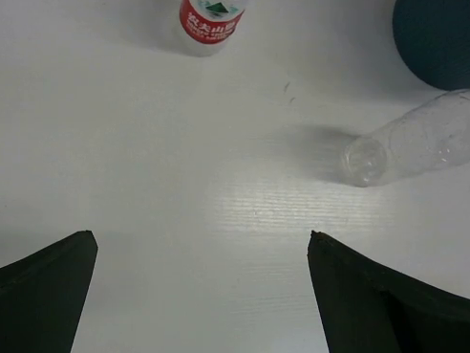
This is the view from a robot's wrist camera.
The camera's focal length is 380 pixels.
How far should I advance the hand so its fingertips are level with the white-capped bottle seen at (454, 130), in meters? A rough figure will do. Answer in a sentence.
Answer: For the fingertips to be even with the white-capped bottle seen at (454, 130), the arm must advance 0.15 meters.
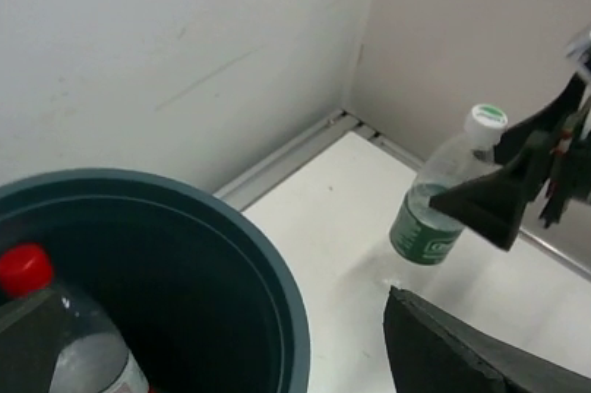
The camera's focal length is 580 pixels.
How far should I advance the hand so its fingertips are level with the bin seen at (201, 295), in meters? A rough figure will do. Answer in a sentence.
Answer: For the fingertips to be even with the bin seen at (201, 295), the arm must advance 0.14 meters.
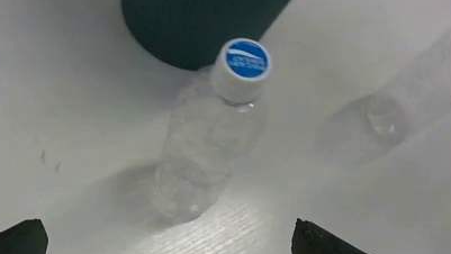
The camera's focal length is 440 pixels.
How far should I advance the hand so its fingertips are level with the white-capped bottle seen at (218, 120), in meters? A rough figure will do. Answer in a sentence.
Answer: For the fingertips to be even with the white-capped bottle seen at (218, 120), the arm must advance 0.12 meters.
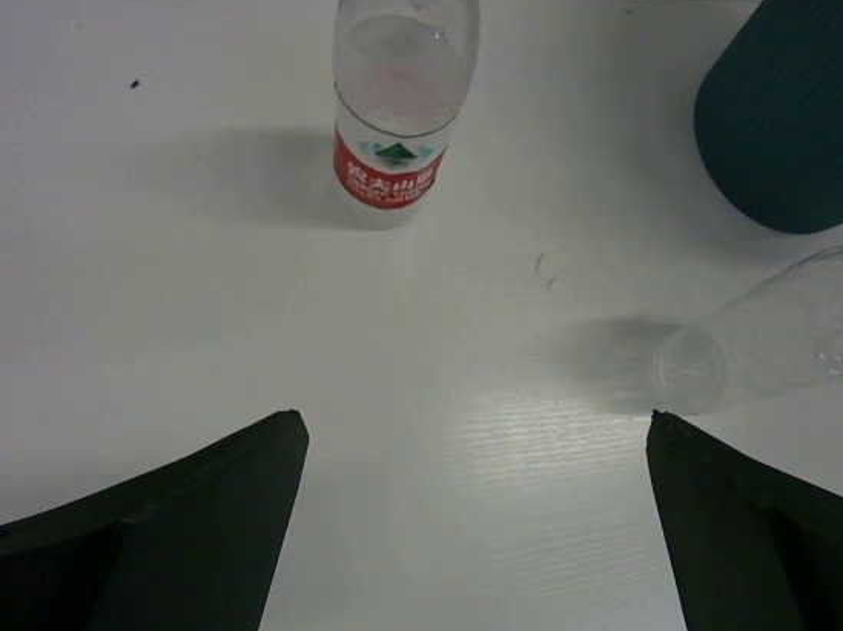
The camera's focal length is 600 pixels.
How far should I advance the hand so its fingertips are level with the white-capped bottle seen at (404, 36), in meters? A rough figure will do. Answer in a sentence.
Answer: For the fingertips to be even with the white-capped bottle seen at (404, 36), the arm must advance 0.17 meters.
